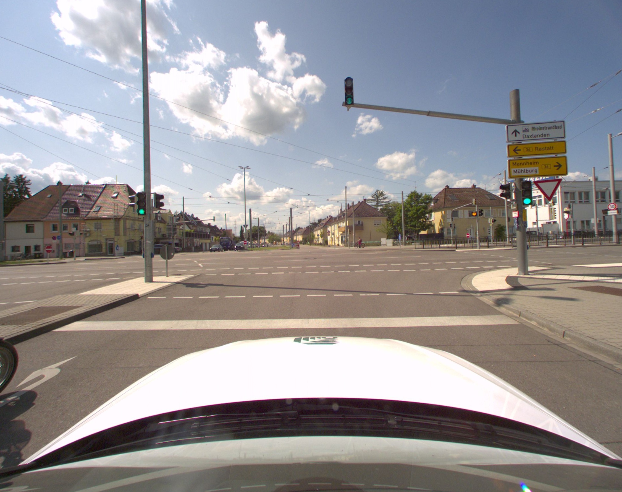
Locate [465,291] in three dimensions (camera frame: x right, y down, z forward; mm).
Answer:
(4123, 1189, 7157)

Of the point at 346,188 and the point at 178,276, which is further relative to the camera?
the point at 346,188

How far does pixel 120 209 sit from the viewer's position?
4514 cm

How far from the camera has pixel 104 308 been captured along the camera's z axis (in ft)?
19.3

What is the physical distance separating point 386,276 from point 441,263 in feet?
15.5

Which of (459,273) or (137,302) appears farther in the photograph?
(459,273)

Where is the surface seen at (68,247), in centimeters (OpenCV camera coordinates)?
(-3948, 18, 4397)

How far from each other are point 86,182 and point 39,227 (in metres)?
10.3

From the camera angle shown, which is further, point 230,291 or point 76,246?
point 76,246

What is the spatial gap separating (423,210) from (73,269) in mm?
42151

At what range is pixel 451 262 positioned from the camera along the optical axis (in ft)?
43.2

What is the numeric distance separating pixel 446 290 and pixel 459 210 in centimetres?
4349

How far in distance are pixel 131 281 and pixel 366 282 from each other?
8.37m

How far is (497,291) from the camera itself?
6865mm

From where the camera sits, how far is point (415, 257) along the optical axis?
15.9 metres

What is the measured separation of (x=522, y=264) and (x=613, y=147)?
19.5m

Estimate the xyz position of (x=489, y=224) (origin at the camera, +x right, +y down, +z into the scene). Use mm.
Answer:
(30176, -3623, 44844)

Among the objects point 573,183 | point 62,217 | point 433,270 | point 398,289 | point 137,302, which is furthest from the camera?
point 573,183

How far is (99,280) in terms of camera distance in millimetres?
11076

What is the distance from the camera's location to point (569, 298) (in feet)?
18.7

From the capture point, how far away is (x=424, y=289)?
7545 mm

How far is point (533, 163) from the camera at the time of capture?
876cm

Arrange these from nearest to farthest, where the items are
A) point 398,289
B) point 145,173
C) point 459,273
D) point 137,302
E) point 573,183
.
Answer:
1. point 137,302
2. point 398,289
3. point 145,173
4. point 459,273
5. point 573,183
